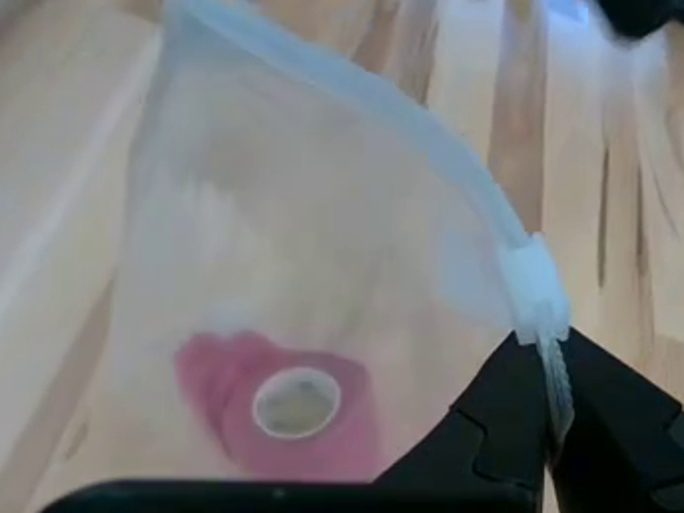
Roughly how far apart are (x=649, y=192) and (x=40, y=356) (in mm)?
412

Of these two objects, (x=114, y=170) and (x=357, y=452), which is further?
(x=114, y=170)

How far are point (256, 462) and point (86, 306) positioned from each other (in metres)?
0.109

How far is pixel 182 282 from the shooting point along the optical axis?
1.134 feet

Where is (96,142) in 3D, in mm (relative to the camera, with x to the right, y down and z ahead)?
(-130, -62, 379)

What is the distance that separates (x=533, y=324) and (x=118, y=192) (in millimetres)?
307

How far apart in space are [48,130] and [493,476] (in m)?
0.369

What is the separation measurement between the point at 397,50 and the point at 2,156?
26.3cm

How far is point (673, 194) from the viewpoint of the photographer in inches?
18.81

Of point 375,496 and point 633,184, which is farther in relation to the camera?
point 633,184

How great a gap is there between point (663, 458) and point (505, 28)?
21.06 inches

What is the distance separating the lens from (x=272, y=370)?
0.330 m

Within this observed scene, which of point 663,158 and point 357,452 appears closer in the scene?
point 357,452

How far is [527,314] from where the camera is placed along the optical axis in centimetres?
10.0

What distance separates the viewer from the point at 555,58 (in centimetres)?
53.2

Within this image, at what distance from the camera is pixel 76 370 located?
313mm

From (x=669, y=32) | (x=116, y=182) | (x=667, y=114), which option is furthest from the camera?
(x=669, y=32)

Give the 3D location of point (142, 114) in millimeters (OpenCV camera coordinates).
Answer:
(-111, -81, 395)

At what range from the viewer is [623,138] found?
49.8 centimetres

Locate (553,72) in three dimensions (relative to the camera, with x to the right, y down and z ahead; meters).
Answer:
(0.178, -0.155, 0.520)

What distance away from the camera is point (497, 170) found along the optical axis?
1.450 feet

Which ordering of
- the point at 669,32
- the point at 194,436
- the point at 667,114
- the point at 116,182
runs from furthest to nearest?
the point at 669,32
the point at 667,114
the point at 116,182
the point at 194,436

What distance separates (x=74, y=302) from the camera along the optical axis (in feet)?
1.080
